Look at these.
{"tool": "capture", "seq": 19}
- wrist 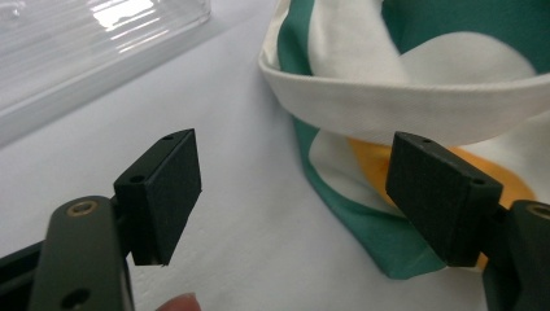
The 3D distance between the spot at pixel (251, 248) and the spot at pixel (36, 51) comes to 202 millimetres.
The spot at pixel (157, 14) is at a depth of 225 millimetres.
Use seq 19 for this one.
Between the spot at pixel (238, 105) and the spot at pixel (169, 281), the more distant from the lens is the spot at pixel (238, 105).
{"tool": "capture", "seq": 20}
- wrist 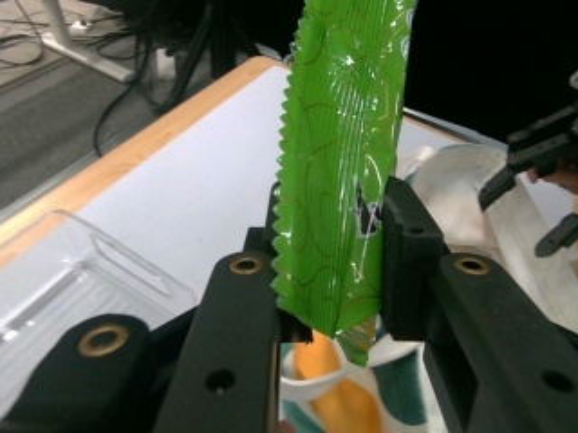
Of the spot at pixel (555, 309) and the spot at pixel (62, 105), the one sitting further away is the spot at pixel (62, 105).
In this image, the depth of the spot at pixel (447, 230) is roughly 399 millimetres.
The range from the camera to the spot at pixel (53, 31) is 1767 millimetres.
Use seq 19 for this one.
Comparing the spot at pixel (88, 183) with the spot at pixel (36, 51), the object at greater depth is the spot at pixel (36, 51).
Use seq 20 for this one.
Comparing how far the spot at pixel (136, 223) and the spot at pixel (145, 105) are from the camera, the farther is the spot at pixel (145, 105).
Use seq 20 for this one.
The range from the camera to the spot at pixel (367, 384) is 273 millimetres.
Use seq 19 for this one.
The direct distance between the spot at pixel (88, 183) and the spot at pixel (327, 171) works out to 139 millimetres.
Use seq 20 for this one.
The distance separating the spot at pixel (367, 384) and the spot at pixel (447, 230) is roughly 197 millimetres.
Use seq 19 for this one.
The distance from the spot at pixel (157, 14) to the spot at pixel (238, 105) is 108 millimetres.
